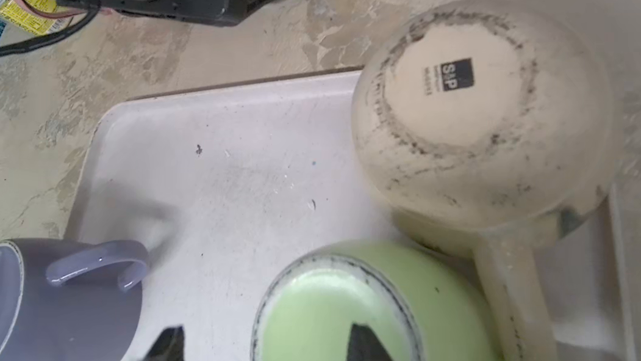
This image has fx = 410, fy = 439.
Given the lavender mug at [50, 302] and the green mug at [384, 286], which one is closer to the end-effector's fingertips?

The green mug.

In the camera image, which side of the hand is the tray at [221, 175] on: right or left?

Left.

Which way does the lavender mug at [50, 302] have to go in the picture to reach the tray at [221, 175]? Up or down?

Up.

